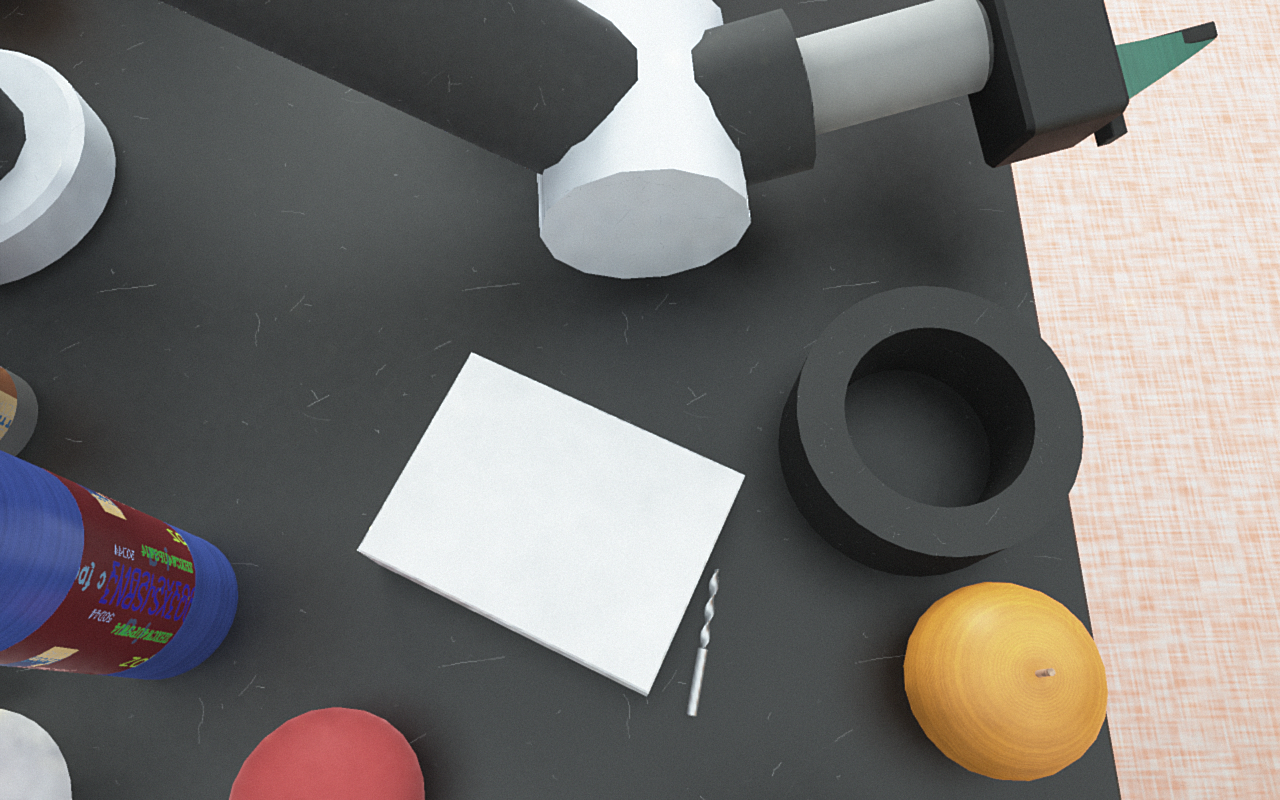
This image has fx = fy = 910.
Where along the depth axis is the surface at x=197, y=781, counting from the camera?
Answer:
Around 0.359 metres
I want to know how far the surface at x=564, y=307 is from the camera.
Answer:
Around 0.430 metres
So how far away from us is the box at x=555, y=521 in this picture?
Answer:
Around 0.360 metres
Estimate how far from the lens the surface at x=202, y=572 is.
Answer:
Around 0.353 metres
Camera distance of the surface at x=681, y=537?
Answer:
Around 0.359 metres
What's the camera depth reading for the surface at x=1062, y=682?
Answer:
Around 0.312 metres
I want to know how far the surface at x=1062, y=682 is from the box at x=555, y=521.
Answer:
Around 0.191 metres
